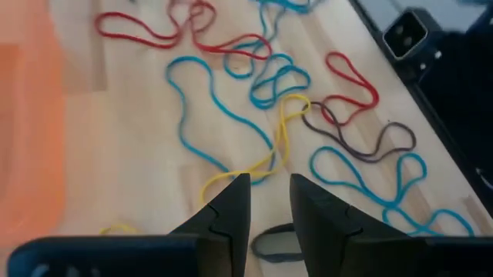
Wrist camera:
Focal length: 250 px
Estimate how much forward motion is left before the fingertips draw level with the orange bin at (31, 88). Reply in plain English.
Answer:
3.9 inches or so.
Looking at the wrist camera feed, what's the up/down separation between the orange bin at (31, 88) and the gripper's pointing line? Reply in plain English.
Answer:
Looks like 1.1 inches up.
